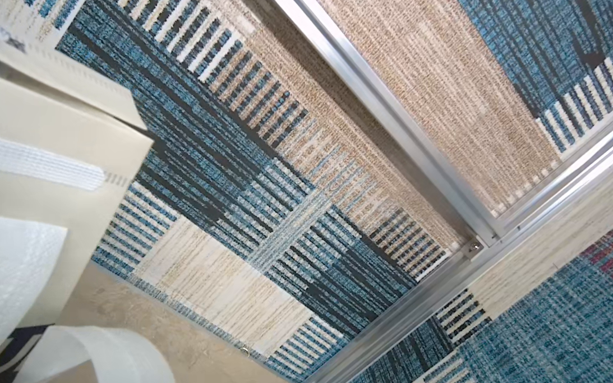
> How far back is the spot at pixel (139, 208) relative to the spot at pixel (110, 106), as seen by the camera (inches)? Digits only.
13.3
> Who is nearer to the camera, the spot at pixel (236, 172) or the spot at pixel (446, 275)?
spot at pixel (236, 172)
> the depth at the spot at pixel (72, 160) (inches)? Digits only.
5.1
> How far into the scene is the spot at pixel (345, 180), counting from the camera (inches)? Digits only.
20.1
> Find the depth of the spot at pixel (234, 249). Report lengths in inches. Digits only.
20.8
